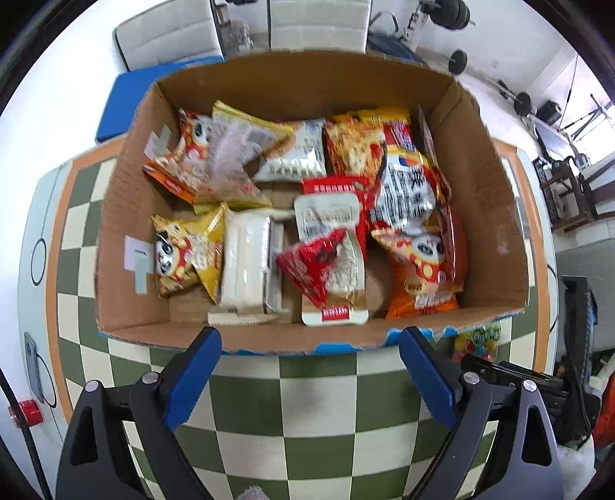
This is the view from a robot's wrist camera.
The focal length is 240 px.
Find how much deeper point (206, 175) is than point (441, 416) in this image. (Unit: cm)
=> 14.3 centimetres
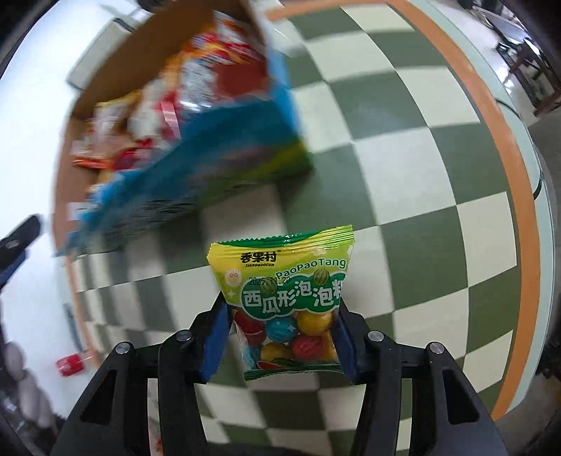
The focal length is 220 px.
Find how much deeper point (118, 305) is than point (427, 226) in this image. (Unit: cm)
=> 8.1 centimetres
